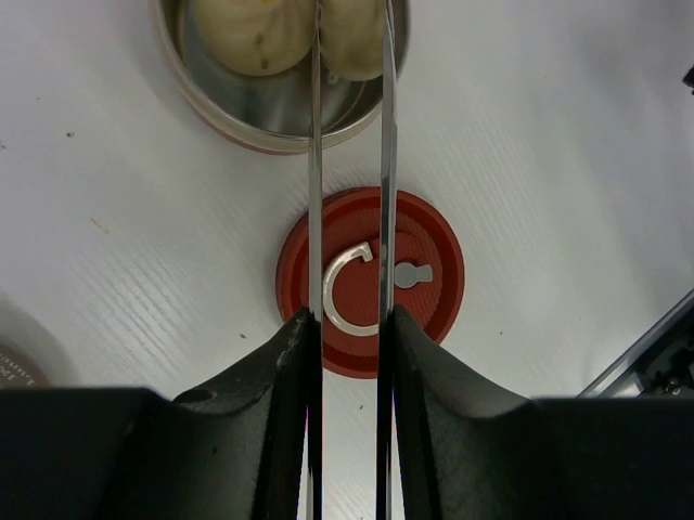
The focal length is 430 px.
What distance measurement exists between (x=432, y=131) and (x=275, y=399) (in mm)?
228

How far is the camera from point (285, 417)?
83 mm

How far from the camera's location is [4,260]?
0.683 feet

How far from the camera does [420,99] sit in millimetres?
261

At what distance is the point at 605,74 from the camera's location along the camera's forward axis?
300mm

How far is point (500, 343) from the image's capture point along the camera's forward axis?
0.306m

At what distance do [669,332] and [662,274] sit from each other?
5.0 cm

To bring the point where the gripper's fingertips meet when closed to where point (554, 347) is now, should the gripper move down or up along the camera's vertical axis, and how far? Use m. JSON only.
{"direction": "down", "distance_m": 0.047}

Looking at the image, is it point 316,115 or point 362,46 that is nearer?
point 362,46

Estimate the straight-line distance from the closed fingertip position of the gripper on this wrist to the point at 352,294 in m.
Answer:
0.100

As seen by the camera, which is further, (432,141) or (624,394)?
(624,394)

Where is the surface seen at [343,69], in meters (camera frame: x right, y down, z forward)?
(-0.004, -0.084, 0.185)

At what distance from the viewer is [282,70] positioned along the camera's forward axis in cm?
20.3

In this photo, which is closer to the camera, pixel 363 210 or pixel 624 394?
pixel 363 210

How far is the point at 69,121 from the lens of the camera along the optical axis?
0.683 ft

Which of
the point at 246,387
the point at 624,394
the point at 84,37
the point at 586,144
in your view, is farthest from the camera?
the point at 624,394

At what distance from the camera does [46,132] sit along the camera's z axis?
206 mm

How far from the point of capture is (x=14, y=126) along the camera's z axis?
202mm

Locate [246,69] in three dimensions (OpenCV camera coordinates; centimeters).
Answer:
(-4.9, -8.9, 19.6)

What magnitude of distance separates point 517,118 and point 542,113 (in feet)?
0.068

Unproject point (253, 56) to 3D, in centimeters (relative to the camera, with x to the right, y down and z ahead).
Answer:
(-4.5, -9.2, 18.9)

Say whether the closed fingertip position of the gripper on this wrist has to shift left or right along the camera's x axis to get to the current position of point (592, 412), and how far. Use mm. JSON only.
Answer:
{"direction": "right", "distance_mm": 21}

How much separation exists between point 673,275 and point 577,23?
0.218m

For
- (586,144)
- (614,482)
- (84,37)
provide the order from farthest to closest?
(586,144)
(84,37)
(614,482)

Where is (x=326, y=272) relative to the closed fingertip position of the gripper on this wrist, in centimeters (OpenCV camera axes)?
(-1.3, -1.2, 9.3)

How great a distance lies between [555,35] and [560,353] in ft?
0.749

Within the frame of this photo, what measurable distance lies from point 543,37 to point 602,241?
0.153 meters
